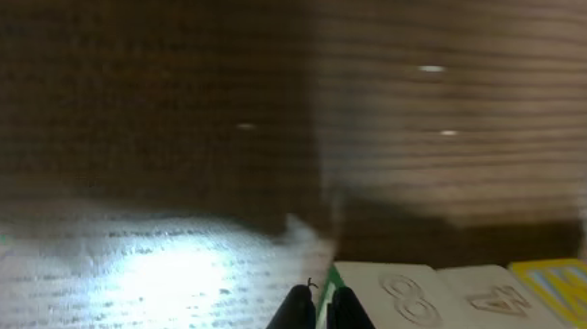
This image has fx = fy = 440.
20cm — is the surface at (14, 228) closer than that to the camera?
yes
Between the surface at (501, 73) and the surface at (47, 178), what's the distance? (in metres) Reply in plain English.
The surface at (501, 73) and the surface at (47, 178) sit about 0.103m from each other.
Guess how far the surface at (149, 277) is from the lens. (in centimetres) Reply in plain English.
The surface at (149, 277) sits 10.3cm from the camera.
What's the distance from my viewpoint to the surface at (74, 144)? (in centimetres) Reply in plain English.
The surface at (74, 144) sits 8.7cm from the camera.
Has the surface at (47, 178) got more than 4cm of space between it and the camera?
yes
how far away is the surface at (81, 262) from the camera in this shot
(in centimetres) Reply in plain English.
The surface at (81, 262) is at a depth of 9.8cm.
